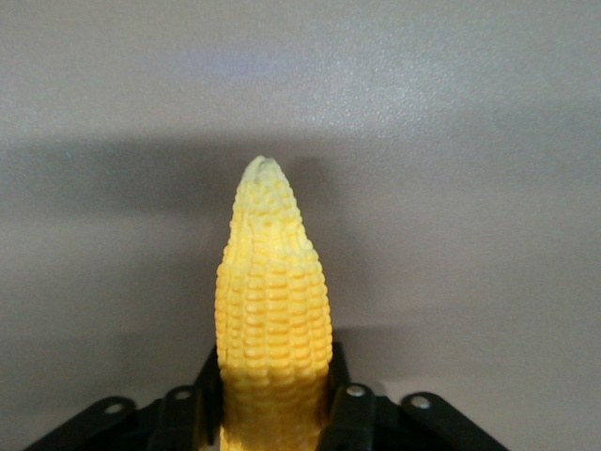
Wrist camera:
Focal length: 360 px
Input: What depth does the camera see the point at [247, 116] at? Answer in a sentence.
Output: In this image, the depth of the point at [247, 116] is roughly 13.5cm.
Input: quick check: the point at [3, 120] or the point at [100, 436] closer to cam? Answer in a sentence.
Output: Of the point at [3, 120] and the point at [100, 436], the camera is closer to the point at [100, 436].
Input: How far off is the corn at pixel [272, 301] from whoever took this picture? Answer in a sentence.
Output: The distance from the camera to the corn at pixel [272, 301] is 11.6cm.
